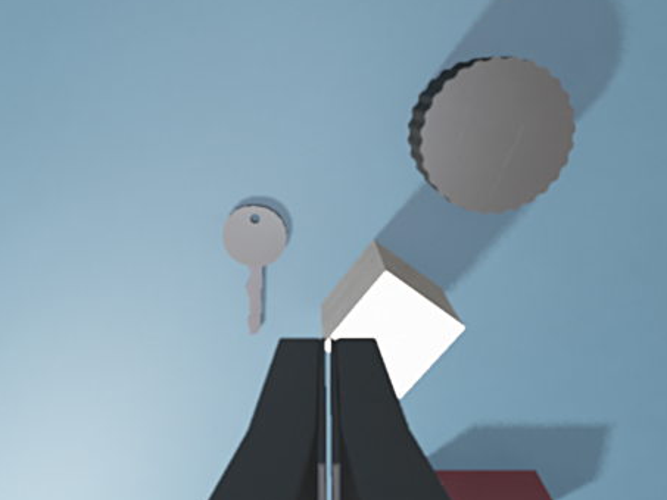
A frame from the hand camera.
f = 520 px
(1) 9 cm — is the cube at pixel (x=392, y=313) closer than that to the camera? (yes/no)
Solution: no
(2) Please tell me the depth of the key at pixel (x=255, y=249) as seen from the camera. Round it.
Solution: about 21 cm
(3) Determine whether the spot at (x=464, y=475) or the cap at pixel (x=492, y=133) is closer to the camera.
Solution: the cap at pixel (x=492, y=133)
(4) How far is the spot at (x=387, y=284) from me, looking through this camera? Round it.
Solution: about 18 cm
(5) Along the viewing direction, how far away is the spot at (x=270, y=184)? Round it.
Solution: about 21 cm
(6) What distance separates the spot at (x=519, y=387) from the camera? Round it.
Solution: about 24 cm
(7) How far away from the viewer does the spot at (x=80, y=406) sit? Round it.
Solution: about 24 cm
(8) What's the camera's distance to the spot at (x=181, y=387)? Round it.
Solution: about 24 cm
